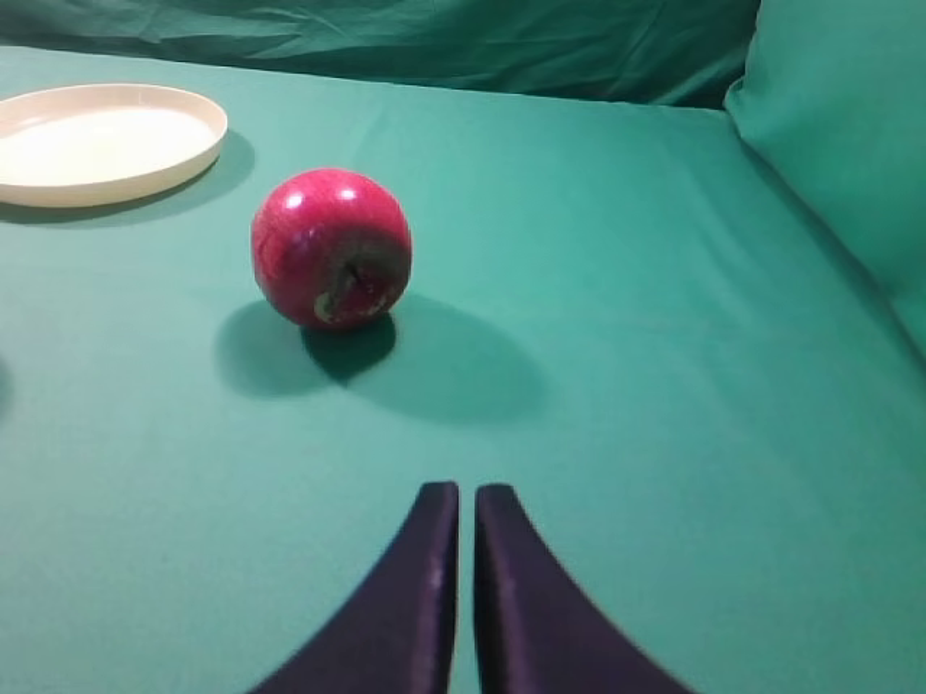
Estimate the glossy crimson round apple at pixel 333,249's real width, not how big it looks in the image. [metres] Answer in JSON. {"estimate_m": 0.08}
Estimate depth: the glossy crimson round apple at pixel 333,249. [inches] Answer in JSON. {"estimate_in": 13}
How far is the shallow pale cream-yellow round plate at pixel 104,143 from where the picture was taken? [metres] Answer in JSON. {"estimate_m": 0.53}
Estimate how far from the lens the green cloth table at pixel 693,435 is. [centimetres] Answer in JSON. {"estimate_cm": 33}
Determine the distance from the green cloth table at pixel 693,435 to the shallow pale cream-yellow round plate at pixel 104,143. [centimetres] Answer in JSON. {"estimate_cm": 46}
